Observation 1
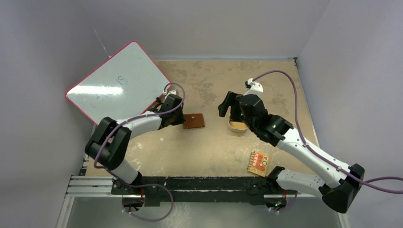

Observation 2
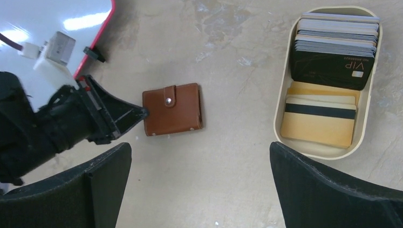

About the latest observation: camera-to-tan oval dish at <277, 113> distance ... 0.309 metres
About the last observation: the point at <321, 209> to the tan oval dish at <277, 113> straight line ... 0.235 metres
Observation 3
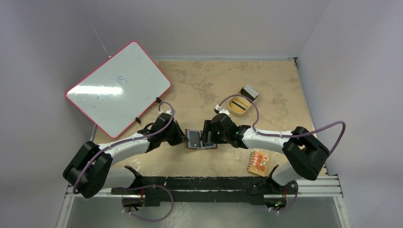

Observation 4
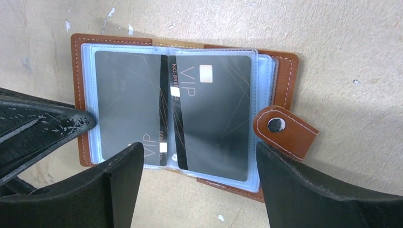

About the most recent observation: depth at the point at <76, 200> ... 0.069 metres
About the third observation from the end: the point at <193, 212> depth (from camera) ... 0.381 metres
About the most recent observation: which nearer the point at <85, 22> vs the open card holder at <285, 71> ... the open card holder at <285, 71>
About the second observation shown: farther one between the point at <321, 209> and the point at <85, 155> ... the point at <85, 155>
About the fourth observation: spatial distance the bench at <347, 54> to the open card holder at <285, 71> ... 0.031 metres
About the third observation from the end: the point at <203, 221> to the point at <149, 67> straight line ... 0.294 metres
